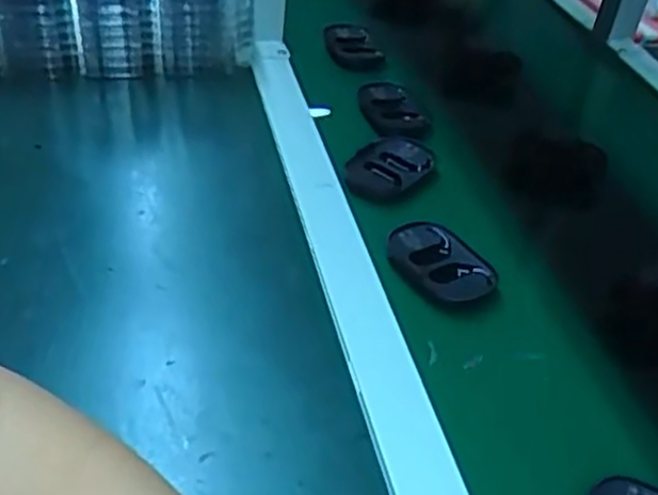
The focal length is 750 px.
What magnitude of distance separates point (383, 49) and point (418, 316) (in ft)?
1.346

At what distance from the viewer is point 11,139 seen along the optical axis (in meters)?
0.647

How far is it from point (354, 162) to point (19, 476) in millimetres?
391

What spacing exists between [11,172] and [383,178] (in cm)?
31.3

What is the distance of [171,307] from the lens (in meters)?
0.496

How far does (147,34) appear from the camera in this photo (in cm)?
70.3

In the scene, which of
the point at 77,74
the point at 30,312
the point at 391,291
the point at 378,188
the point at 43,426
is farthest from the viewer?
the point at 77,74

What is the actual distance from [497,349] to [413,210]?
157mm

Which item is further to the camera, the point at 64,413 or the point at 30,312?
the point at 30,312

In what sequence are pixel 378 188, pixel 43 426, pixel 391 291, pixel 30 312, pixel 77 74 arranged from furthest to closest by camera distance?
pixel 77 74 > pixel 378 188 > pixel 391 291 > pixel 30 312 > pixel 43 426

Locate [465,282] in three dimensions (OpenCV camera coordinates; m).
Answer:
(0.099, 0.025, 0.544)

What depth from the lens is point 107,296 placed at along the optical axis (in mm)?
503

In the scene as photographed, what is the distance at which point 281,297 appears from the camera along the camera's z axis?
1.666 feet

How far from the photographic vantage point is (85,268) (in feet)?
1.707

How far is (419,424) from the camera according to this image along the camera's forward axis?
450 millimetres

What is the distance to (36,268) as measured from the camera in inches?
20.97

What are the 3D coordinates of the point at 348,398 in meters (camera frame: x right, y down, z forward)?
(0.012, 0.091, 0.450)

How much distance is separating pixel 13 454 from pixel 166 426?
124mm

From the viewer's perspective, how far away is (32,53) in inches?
27.42

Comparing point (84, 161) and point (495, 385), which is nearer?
point (495, 385)

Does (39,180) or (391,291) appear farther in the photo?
(39,180)

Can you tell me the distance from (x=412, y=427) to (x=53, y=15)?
48.1 centimetres

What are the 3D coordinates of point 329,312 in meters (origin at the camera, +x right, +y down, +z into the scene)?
(0.000, 0.043, 0.498)
